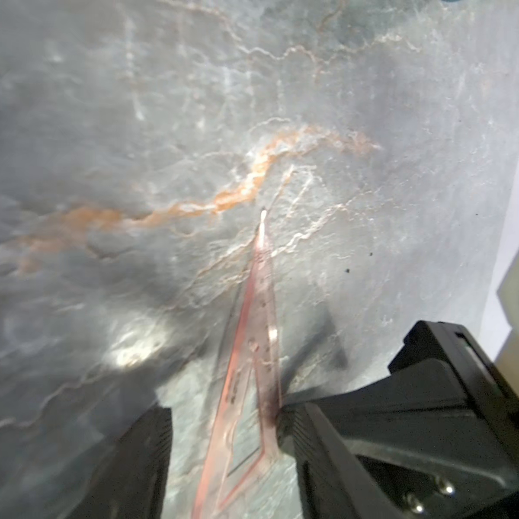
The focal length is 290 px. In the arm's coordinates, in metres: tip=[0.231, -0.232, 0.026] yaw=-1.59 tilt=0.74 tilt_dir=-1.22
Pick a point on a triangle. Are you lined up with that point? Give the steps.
Triangle: at (249, 360)
Where the gripper would land if it went straight down: (198, 396)
Offset right in the image ≈ 0.026 m
Offset up in the image ≈ 0.004 m
Image right, in the arm's axes = (cos(yaw), sin(yaw)) = (cos(-1.59), sin(-1.59)) = (-0.019, -1.000)
Image up, in the arm's axes = (-sin(yaw), cos(yaw)) = (1.000, -0.019)
Move = offset right × image right + offset up × image up = 0.026 × (-0.019, -1.000) + 0.004 × (1.000, -0.019) = (0.004, -0.026) m
New position = tip + move = (0.231, -0.232) + (0.004, -0.026) = (0.235, -0.258) m
Distance to move = √(0.004² + (-0.026)²) = 0.026 m
Lined up (within 0.02 m)? 0.026 ≥ 0.02, so no
